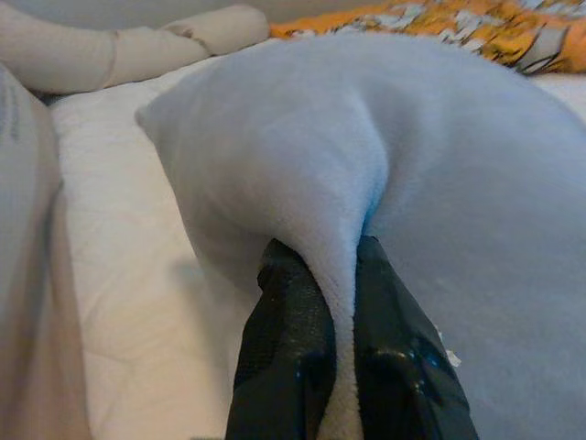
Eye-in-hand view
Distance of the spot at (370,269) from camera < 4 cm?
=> no
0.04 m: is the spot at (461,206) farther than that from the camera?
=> yes
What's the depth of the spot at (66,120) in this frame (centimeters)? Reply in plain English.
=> The range from the camera to the spot at (66,120) is 82.8 cm.
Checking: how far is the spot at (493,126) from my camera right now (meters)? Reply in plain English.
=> Relative to the camera, the spot at (493,126) sits at a depth of 0.116 m.
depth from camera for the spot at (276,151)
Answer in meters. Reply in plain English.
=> The spot at (276,151) is at a depth of 0.092 m.
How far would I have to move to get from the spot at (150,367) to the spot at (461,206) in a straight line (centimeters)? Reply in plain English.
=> In the real scene, the spot at (150,367) and the spot at (461,206) are separated by 32.1 cm, point to point.
